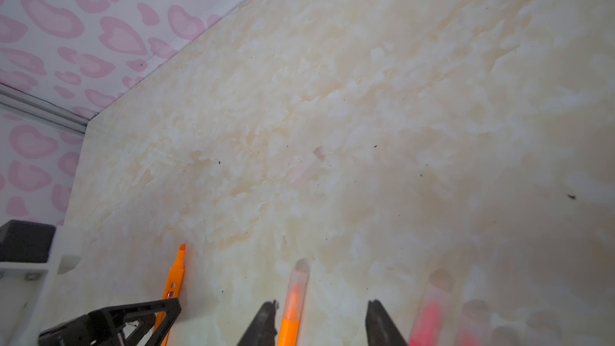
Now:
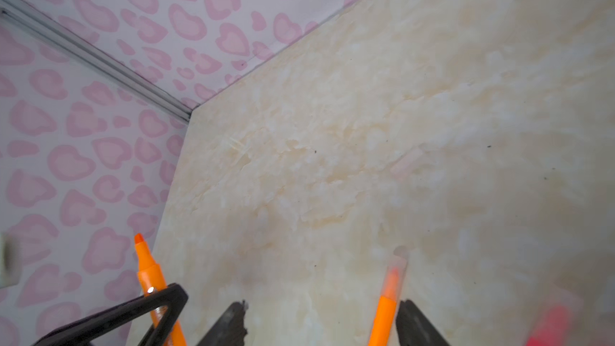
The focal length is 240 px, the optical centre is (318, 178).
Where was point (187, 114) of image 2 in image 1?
[83, 126]
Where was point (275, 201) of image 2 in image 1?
[180, 222]
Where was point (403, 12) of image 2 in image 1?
[299, 6]
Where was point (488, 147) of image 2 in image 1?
[375, 147]
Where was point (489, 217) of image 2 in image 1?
[377, 219]
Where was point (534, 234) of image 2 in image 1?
[413, 232]
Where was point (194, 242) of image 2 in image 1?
[94, 281]
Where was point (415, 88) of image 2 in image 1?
[311, 87]
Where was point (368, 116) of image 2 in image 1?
[269, 120]
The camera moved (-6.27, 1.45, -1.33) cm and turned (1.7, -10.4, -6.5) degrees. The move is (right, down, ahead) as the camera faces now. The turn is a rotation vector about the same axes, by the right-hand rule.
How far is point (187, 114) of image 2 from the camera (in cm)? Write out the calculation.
Same point in image 1: (83, 126)
Lens distortion: small
With the camera's turn undone = (83, 126) rotated by (-1.7, 10.4, 6.5) degrees = (163, 120)
Shift in x = 163 - 187 = -24 px
Pixels from centre = 163 - 318 = -155 px
Depth = (focal length × move right - pixels from centre × move ahead) / shift = (240 × (-6.27) - (-155) × (-1.33)) / (-24) = (-1504.8 - 206.15) / (-24) = -1710.95 / (-24) = 71.3 cm
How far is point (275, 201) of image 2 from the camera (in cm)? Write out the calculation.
Same point in image 1: (180, 222)
Lens distortion: small
With the camera's turn undone = (180, 222) rotated by (-1.7, 10.4, 6.5) degrees = (228, 213)
Shift in x = 228 - 275 = -47 px
Pixels from centre = 228 - 318 = -90 px
Depth = (focal length × move right - pixels from centre × move ahead) / shift = (240 × (-6.27) - (-90) × (-1.33)) / (-47) = (-1504.8 - 119.7) / (-47) = -1624.5 / (-47) = 34.6 cm
